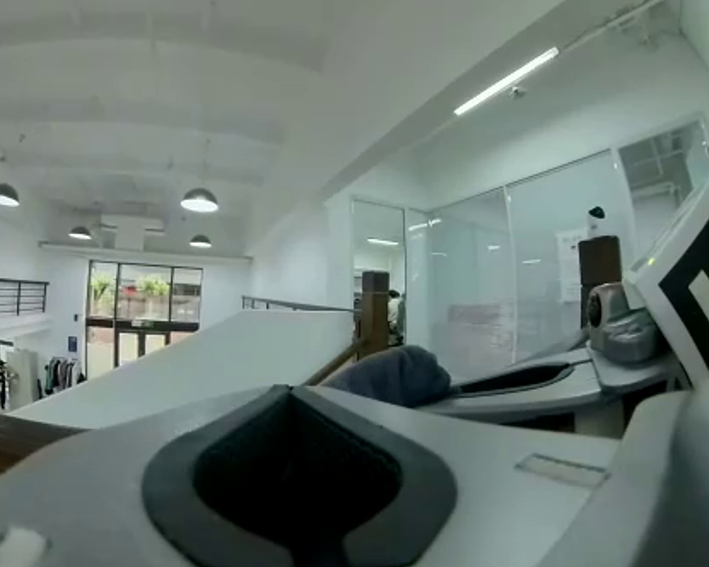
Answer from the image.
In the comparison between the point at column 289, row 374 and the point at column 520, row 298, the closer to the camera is the point at column 289, row 374.
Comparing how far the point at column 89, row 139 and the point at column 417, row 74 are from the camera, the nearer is the point at column 417, row 74.
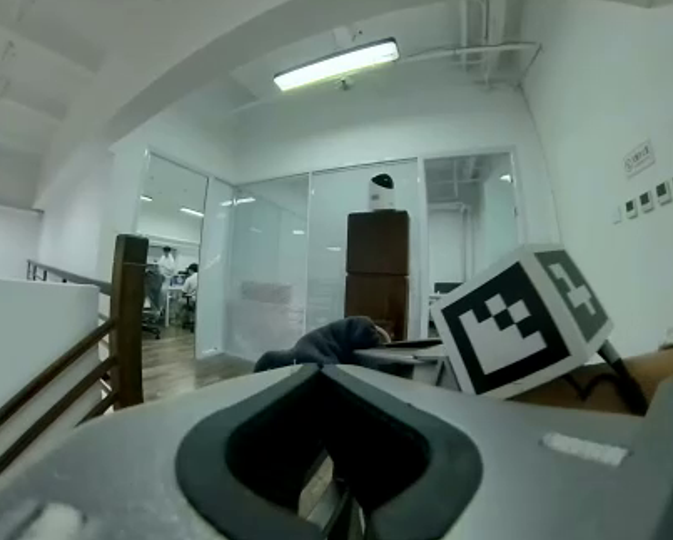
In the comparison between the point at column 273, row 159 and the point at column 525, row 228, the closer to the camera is the point at column 525, row 228.
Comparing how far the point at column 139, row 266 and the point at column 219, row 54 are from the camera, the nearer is the point at column 219, row 54.
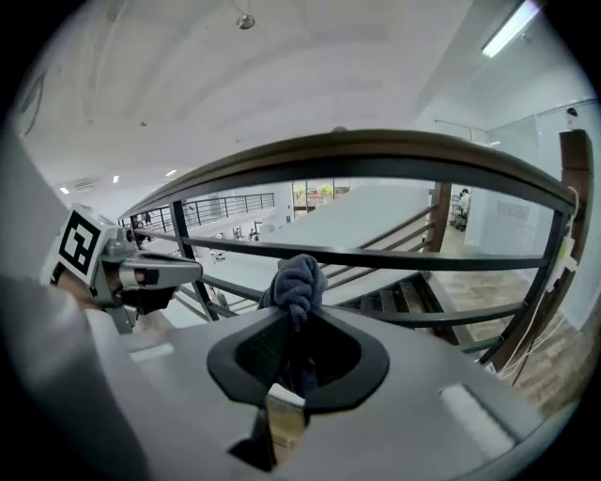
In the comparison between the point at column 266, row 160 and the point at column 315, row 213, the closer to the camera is the point at column 266, row 160.
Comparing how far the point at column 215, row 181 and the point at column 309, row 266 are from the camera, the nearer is the point at column 309, row 266.
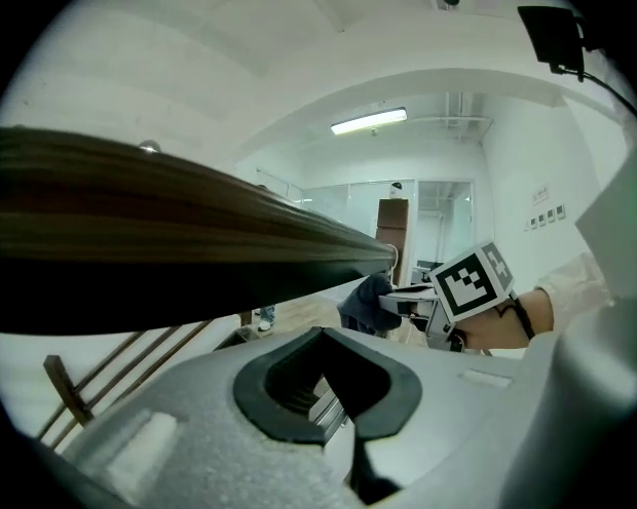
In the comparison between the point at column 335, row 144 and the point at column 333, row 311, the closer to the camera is the point at column 333, row 311.
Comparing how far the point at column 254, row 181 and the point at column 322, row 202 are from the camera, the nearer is the point at column 254, row 181.
